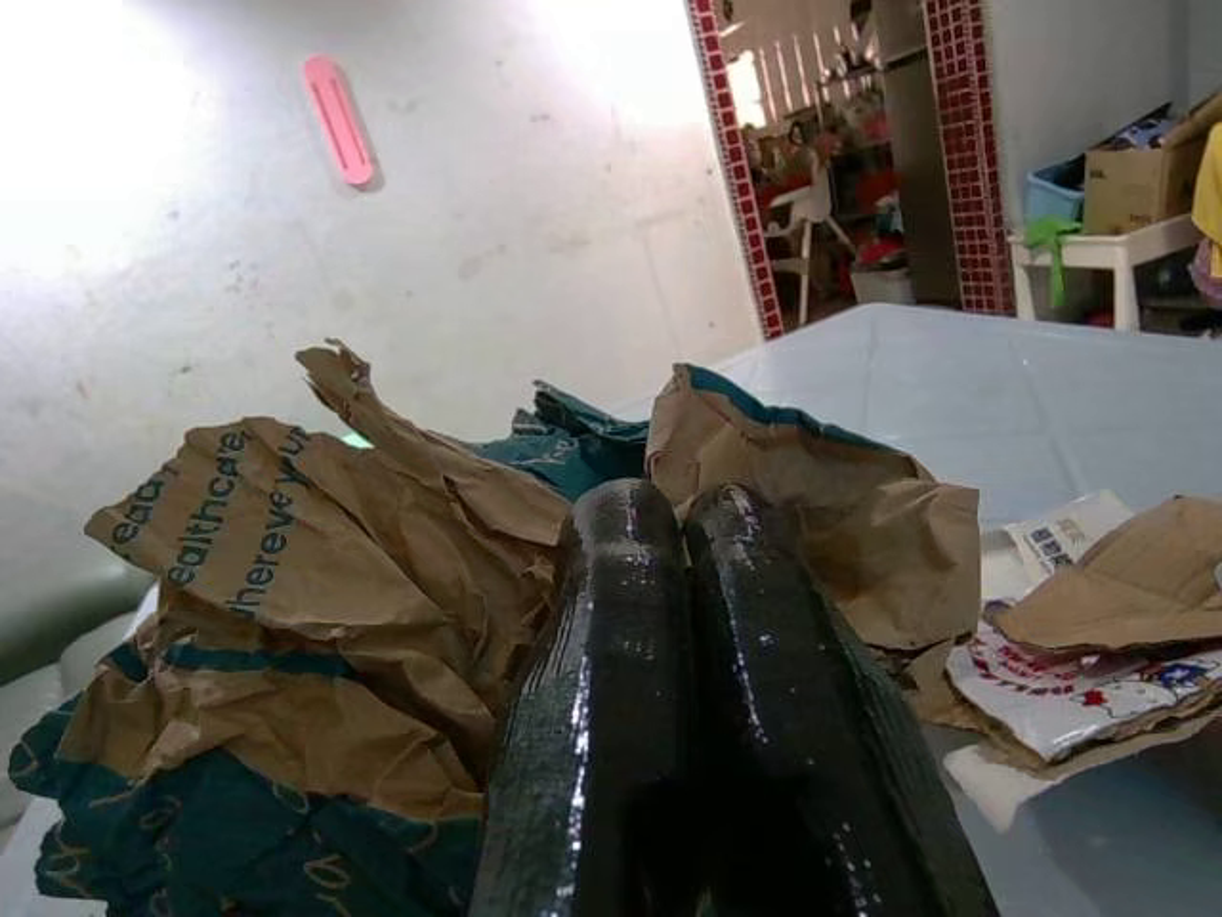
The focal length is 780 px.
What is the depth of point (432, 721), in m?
0.092
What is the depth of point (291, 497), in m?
0.103
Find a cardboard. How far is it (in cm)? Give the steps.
Pixel: (888, 533)
Opposite edges: (651, 424), (979, 597)
Span in pixels = √((979 − 651)² + (597 − 424)²) = 371 px
True span ≈ 5.5 cm
Distance from the camera = focal length × true span ÷ span in pixels = 780 × 5.5 ÷ 371 = 11.6 cm
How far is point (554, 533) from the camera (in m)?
0.107
